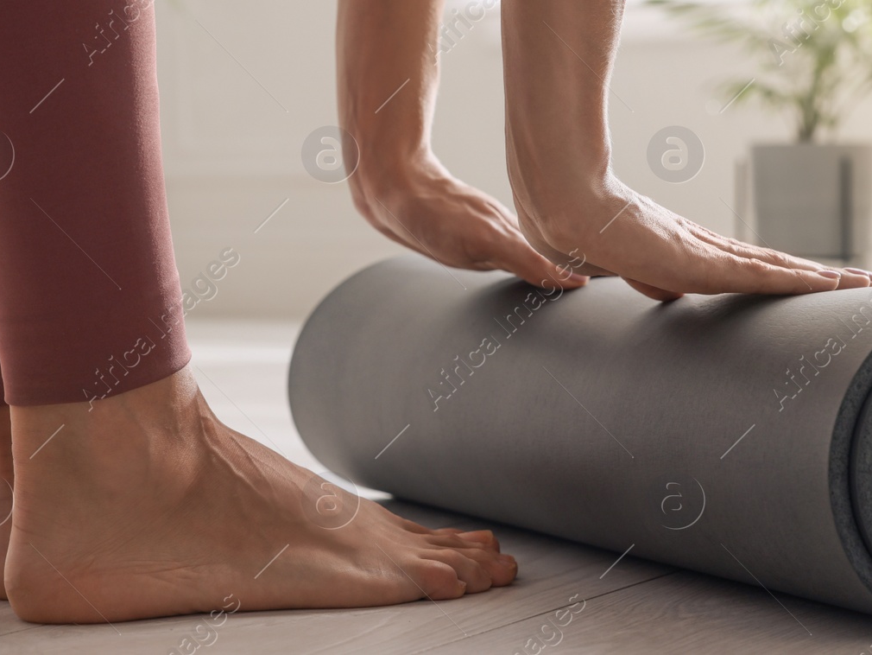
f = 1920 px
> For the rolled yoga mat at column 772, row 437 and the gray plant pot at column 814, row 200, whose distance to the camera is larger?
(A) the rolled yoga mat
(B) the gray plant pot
(B)
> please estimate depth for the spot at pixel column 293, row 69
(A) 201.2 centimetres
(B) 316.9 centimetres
(B)
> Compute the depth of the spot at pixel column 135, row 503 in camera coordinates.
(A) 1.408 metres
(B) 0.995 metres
(B)
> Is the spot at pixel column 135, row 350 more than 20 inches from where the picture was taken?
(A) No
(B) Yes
(B)
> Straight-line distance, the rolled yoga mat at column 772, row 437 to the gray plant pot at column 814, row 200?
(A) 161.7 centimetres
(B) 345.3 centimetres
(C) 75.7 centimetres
(A)
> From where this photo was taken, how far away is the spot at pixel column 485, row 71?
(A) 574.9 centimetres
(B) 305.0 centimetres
(B)
